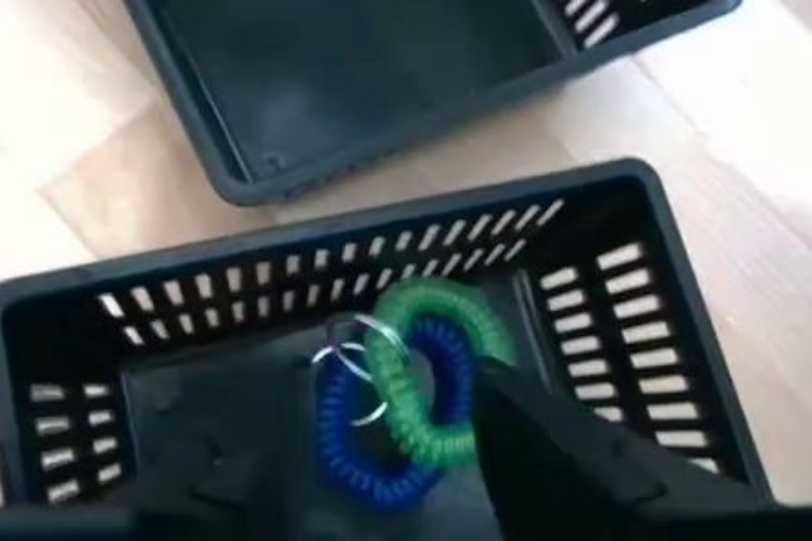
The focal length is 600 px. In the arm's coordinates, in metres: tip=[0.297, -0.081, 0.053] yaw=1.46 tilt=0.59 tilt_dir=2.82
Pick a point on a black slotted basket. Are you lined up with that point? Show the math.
Black slotted basket: at (116, 337)
Where the gripper would land: (353, 394)
Error right in the picture ≈ -0.062 m
Error up in the picture ≈ 0.013 m
Picture right, in the arm's axes = (cos(yaw), sin(yaw)) = (cos(1.46), sin(1.46)) = (0.111, 0.994)
Picture up, in the arm's axes = (-sin(yaw), cos(yaw)) = (-0.994, 0.111)
Move = error right · picture right + error up · picture up = -0.062 · (0.111, 0.994) + 0.013 · (-0.994, 0.111) = (-0.020, -0.060) m
Goal = tip + move = (0.297, -0.081) + (-0.020, -0.060) = (0.277, -0.141) m
Length of the move = √((-0.020)² + (-0.060)²) = 0.063 m
Lined up (within 0.02 m)? 0.063 ≥ 0.02, so no
